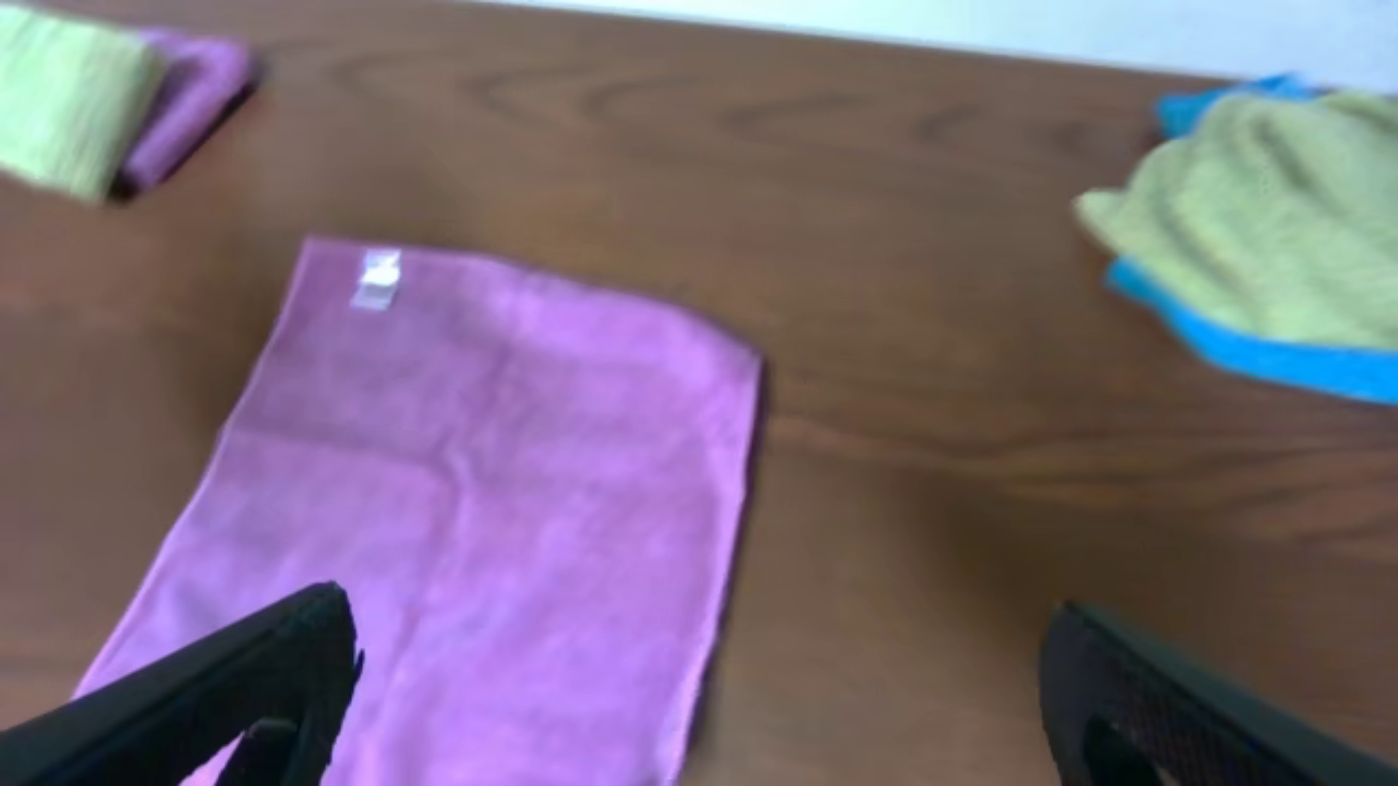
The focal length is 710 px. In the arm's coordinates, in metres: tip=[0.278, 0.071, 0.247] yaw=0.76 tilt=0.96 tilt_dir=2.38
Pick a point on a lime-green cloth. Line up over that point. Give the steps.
Lime-green cloth: at (1250, 217)
Going straight down, the gripper lands at: (727, 758)
Gap right in the picture: about 0.289 m
Gap up in the picture: about 0.261 m
Picture right, in the arm's axes = (cos(yaw), sin(yaw)) = (cos(0.76), sin(0.76)) = (0.725, 0.689)
Picture up, in the arm's axes = (-sin(yaw), cos(yaw)) = (-0.689, 0.725)
Move = gap right * picture right + gap up * picture up = 0.289 * (0.725, 0.689) + 0.261 * (-0.689, 0.725) = (0.030, 0.388) m
Target = tip + move = (0.278, 0.071) + (0.030, 0.388) = (0.308, 0.459) m
Length of the move = sqrt(0.030^2 + 0.388^2) = 0.389 m
Lined up already (within 0.02 m)? 0.389 >= 0.02, so no
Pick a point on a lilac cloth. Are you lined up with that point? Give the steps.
Lilac cloth: at (477, 461)
Going straight down, the gripper lands at: (727, 758)
Gap right in the picture: about -0.133 m
Gap up in the picture: about 0.140 m
Picture right, in the arm's axes = (cos(yaw), sin(yaw)) = (cos(0.76), sin(0.76)) = (0.725, 0.689)
Picture up, in the arm's axes = (-sin(yaw), cos(yaw)) = (-0.689, 0.725)
Move = gap right * picture right + gap up * picture up = -0.133 * (0.725, 0.689) + 0.140 * (-0.689, 0.725) = (-0.193, 0.010) m
Target = tip + move = (0.278, 0.071) + (-0.193, 0.010) = (0.085, 0.081) m
Length of the move = sqrt((-0.193)^2 + 0.010^2) = 0.193 m
Lined up (within 0.02 m)? 0.193 >= 0.02, so no
